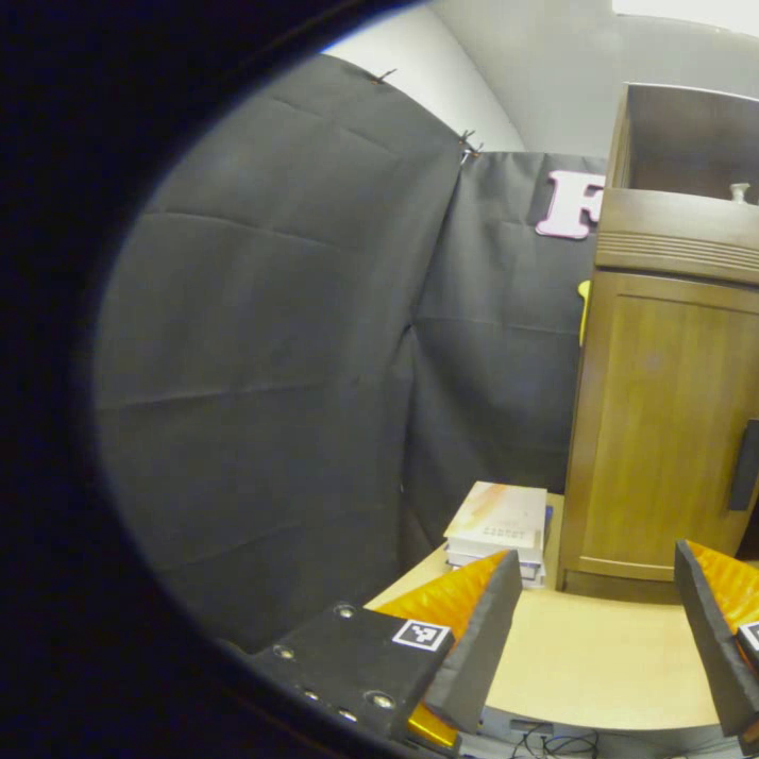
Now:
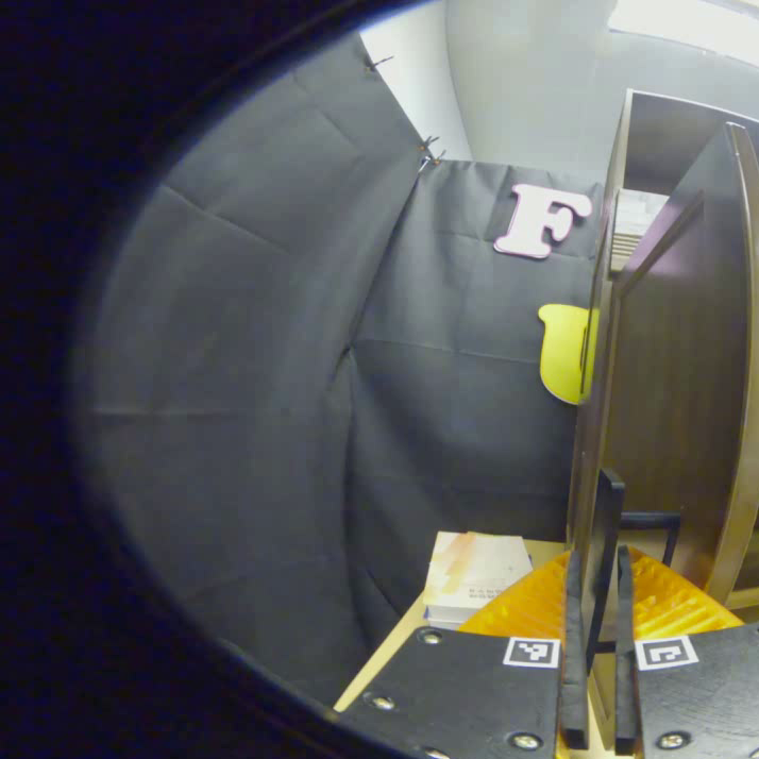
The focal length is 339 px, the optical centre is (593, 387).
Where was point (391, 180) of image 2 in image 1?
[435, 175]
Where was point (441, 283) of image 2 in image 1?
[489, 266]
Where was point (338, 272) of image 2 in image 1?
[393, 263]
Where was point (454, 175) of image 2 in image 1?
[494, 166]
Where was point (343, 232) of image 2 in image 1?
[394, 228]
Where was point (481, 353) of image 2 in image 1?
[526, 327]
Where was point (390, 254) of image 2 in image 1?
[442, 242]
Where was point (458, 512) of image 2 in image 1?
[500, 466]
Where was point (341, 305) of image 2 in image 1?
[399, 291]
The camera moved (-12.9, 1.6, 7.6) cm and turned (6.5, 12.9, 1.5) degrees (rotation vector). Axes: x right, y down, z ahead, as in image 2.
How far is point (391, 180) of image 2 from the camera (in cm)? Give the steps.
In image 1: (435, 175)
Lens distortion: too large to triangulate
Depth by eye: about 72.2 cm
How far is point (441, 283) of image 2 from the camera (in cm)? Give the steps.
In image 1: (489, 266)
Lens distortion: too large to triangulate
Depth by eye: about 86.1 cm
